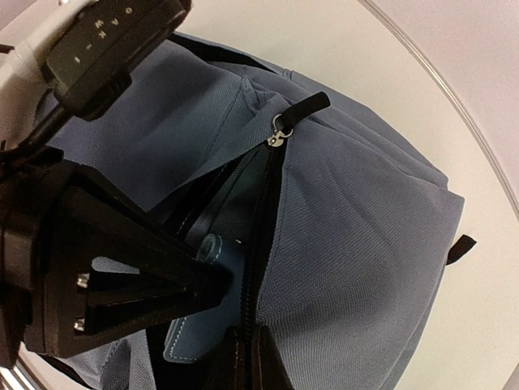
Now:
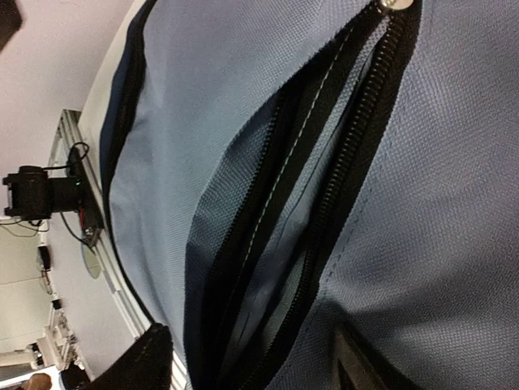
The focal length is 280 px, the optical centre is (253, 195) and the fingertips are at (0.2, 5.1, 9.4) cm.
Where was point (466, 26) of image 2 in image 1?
[314, 150]
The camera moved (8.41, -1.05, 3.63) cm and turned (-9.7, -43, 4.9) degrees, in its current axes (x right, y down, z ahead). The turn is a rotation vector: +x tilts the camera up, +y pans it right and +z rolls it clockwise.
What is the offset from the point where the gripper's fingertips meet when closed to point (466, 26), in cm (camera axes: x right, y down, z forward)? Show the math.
In image 1: (314, 150)
Lens distortion: too large to triangulate
Estimated depth ≈ 6.3 cm
Right of the camera ≈ 7.2 cm
Down from the camera ≈ -5.7 cm
Offset = (right, down, depth) - fingertips = (7.2, -5.7, 6.3) - (0.2, 5.1, 9.4) = (7.0, -10.8, -3.1) cm
Is that point where the fingertips would close? no
